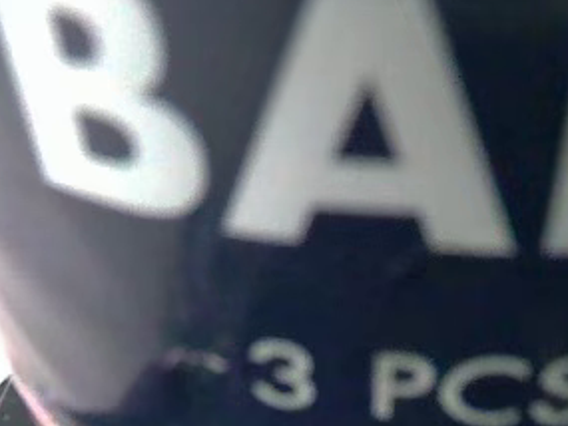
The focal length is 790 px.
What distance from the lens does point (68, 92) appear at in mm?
44

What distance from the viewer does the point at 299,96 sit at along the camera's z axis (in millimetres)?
39

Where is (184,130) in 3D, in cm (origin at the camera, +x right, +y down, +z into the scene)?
(-0.5, -0.4, 4.2)

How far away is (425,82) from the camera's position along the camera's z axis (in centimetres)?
3.8

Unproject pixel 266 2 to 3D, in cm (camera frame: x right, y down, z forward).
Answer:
(-0.1, -1.0, 3.7)

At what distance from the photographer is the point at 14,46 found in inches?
1.73

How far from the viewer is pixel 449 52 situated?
3.7cm

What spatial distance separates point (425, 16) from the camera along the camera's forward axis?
1.43 inches

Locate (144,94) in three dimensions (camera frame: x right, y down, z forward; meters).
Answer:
(-0.007, -0.006, 0.042)

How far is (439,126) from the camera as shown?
0.04 metres

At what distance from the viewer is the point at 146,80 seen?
41 millimetres

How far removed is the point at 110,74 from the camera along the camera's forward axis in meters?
0.04
